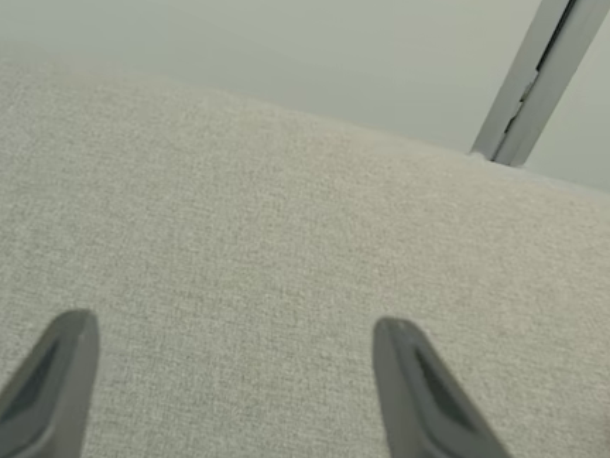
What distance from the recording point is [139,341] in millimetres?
264

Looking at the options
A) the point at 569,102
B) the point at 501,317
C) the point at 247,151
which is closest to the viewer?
the point at 501,317

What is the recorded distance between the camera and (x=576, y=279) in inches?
15.96

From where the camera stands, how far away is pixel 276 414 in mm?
255

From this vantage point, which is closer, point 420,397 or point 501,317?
point 420,397

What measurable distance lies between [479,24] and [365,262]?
61.0 cm

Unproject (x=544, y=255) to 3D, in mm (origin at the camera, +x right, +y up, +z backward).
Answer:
(136, -16, -419)

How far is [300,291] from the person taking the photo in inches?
12.57

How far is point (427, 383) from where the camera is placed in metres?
0.093

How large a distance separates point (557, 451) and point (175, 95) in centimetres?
33.2

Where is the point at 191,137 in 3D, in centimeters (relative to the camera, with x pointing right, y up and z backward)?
(-7.0, 5.6, -42.5)

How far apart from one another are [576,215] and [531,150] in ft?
1.582

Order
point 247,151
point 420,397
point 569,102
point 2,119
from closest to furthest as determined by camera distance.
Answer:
point 420,397, point 2,119, point 247,151, point 569,102

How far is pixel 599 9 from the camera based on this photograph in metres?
0.875

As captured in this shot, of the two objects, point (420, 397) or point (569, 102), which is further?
point (569, 102)

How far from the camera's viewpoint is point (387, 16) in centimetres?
87.0

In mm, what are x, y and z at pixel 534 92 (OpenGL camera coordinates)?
(282, 168, -924)

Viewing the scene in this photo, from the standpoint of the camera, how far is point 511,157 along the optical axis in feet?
3.172

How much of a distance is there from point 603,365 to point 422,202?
142 millimetres

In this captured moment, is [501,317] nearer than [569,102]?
Yes

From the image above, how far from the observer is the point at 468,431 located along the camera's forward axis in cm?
8.4

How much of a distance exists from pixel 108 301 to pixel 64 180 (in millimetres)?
97

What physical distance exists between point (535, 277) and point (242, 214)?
6.42 inches
